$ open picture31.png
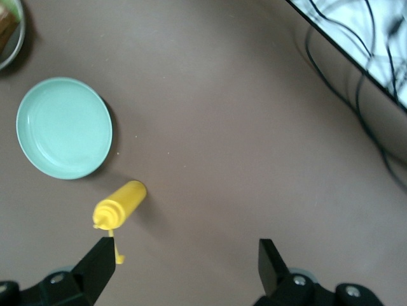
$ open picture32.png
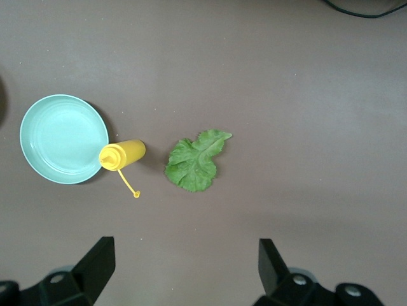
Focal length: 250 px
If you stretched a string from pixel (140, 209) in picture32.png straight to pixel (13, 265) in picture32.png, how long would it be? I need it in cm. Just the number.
36.1

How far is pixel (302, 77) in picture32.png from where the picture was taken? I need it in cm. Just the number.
53.3

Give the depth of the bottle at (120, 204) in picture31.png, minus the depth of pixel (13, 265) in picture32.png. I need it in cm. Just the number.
-22.2

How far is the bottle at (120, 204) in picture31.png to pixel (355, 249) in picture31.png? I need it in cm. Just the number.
47.2

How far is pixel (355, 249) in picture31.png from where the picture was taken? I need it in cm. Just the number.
50.1

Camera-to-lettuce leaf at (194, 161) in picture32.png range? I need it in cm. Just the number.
55.4

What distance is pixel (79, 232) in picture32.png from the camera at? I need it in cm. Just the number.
59.8

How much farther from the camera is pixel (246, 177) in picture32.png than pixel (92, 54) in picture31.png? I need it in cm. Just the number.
7.8

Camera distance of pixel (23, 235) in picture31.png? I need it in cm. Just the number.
54.8

